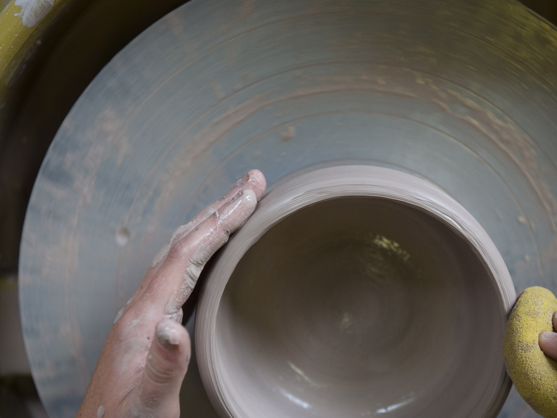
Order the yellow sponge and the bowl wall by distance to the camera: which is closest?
The yellow sponge
